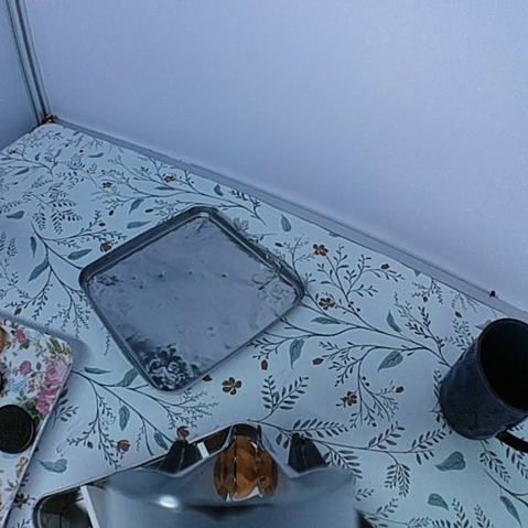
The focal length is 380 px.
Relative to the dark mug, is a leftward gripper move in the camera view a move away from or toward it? away from
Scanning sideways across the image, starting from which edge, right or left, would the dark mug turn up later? left
